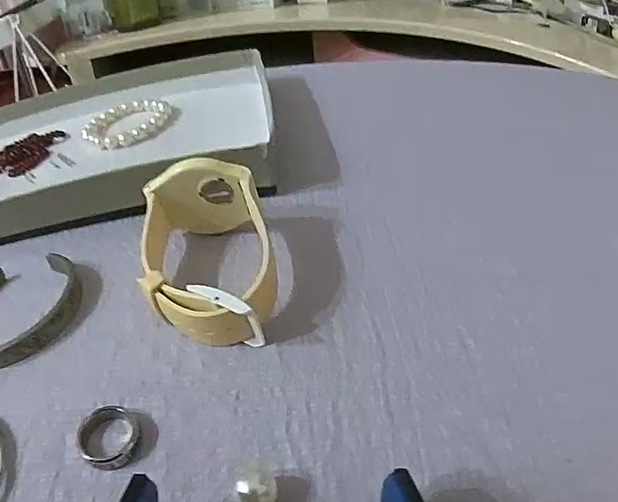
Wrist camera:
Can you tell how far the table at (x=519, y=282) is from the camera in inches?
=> I'd estimate 8 inches.
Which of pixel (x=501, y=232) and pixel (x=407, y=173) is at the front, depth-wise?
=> Closer: pixel (x=501, y=232)
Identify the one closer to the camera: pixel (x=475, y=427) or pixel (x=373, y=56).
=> Pixel (x=475, y=427) is nearer the lens.
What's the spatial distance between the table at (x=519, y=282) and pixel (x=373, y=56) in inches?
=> Looks like 23 inches.
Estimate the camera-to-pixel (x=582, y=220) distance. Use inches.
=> 9 inches from the camera.
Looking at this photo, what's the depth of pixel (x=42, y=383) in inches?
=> 7 inches or so.
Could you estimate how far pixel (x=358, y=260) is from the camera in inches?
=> 8 inches.
